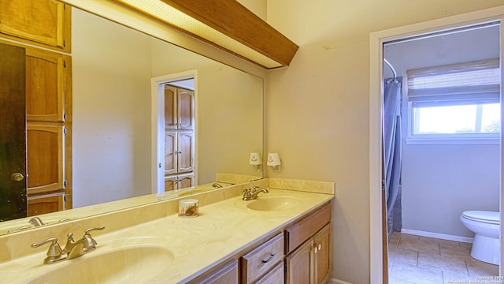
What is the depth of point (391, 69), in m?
3.00
